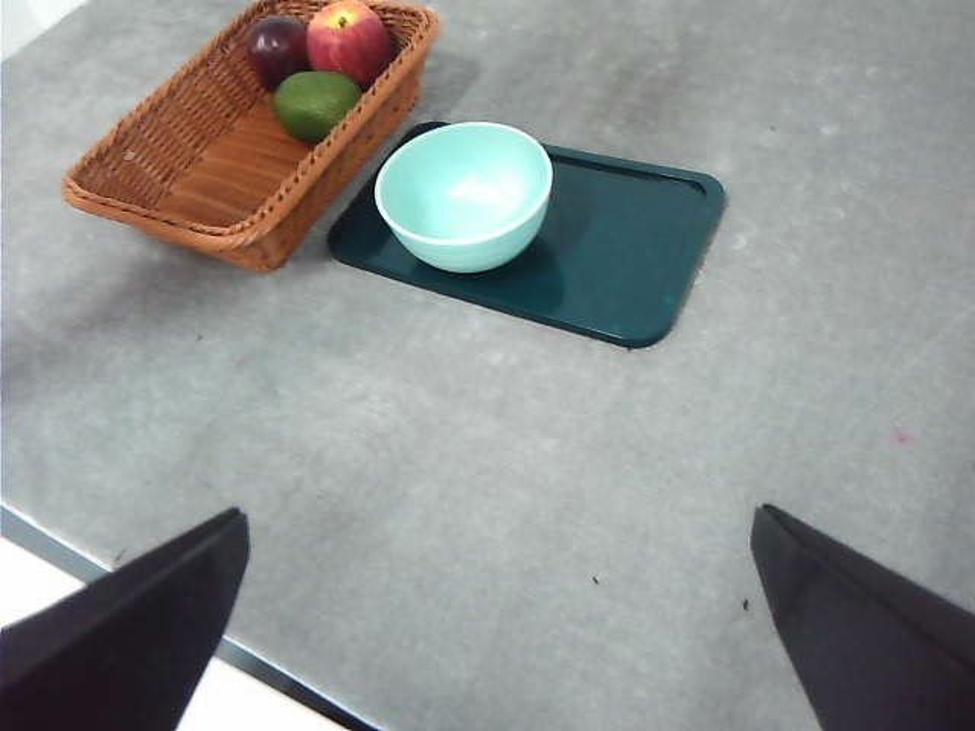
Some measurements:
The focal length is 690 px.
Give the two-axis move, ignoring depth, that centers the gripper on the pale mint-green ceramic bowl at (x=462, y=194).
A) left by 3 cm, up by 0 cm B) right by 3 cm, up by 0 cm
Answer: A) left by 3 cm, up by 0 cm
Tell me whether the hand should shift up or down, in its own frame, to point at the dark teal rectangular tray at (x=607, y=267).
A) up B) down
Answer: B) down
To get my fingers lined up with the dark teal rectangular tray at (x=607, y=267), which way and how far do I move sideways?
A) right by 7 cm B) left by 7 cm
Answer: A) right by 7 cm
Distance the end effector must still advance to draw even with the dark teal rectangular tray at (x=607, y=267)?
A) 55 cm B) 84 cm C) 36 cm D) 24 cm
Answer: C) 36 cm
